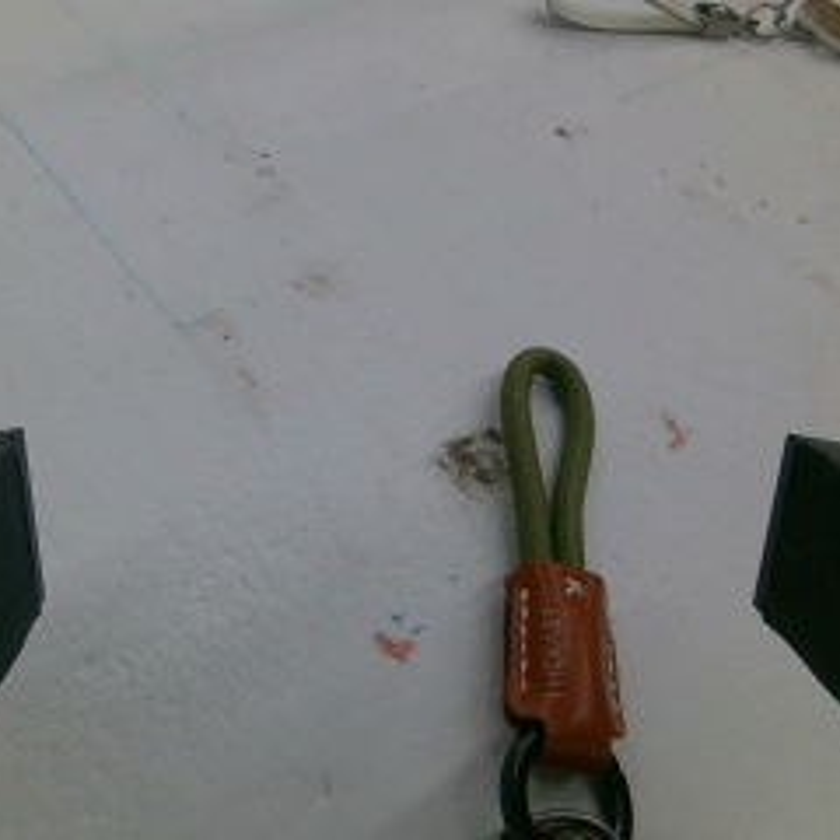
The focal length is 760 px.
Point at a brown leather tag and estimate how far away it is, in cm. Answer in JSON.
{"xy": [561, 691], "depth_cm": 14.8}
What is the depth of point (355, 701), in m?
0.16
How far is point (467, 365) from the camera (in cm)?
21.2
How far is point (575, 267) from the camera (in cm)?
24.0
